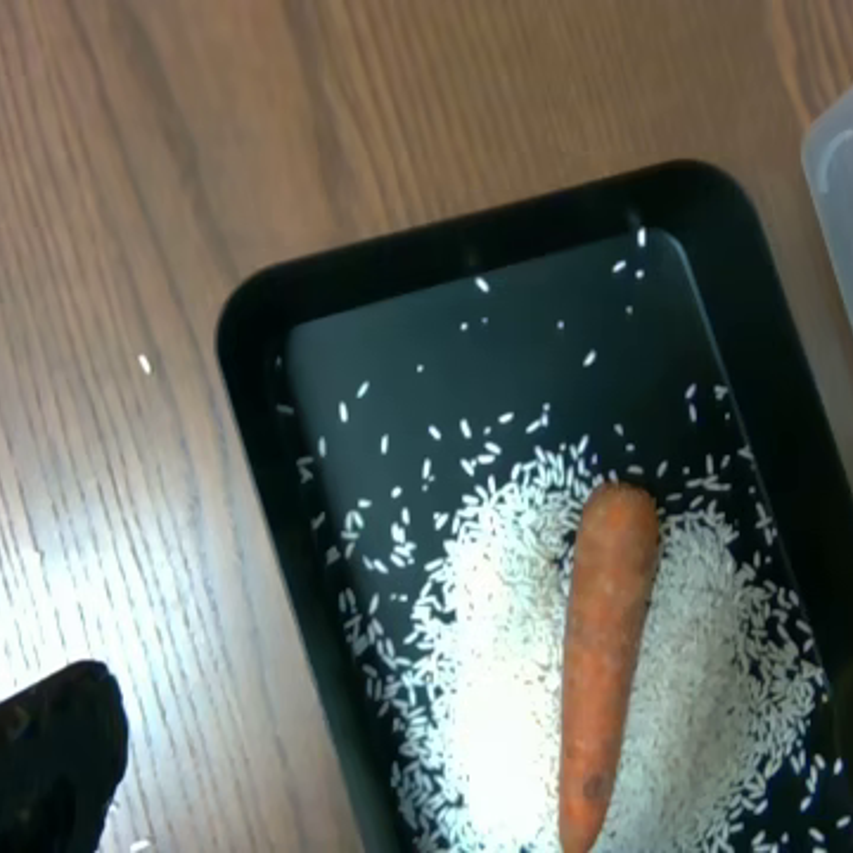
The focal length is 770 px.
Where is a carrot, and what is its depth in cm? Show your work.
Location: (605, 640)
Edge pixels: (562, 664), (633, 672)
Apparent size = sqrt((633 - 562)^2 + (672 - 664)^2) = 71 px
Physical size ≈ 2.4 cm
Depth = focal length * physical size / apparent size = 770 * 2.4 / 71 = 26.0 cm
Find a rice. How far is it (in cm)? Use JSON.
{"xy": [494, 690], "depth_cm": 27.4}
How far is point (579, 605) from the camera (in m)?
0.262
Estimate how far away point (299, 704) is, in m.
0.268
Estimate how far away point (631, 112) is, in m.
0.303
